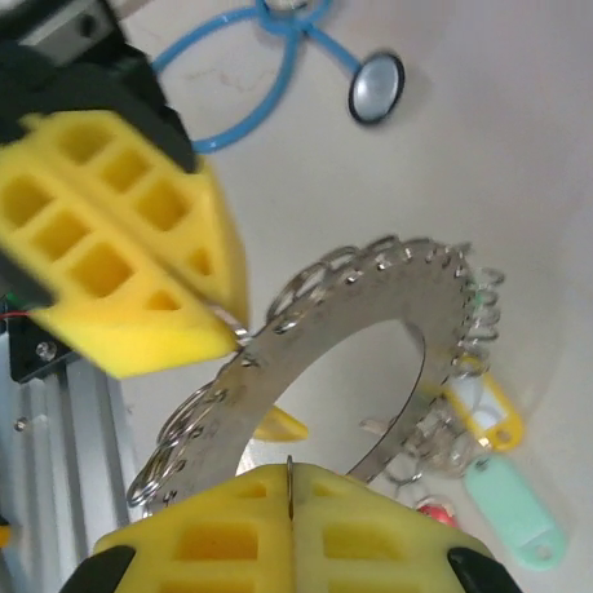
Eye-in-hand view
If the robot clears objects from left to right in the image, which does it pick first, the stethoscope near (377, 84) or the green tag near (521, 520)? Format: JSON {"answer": "the stethoscope"}
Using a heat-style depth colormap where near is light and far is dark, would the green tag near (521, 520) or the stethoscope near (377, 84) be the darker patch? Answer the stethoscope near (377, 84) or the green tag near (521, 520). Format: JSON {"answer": "the stethoscope"}
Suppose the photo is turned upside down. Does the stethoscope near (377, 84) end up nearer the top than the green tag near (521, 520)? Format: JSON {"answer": "no"}
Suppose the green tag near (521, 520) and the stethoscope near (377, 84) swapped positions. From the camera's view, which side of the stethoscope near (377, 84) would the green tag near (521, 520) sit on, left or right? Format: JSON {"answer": "left"}
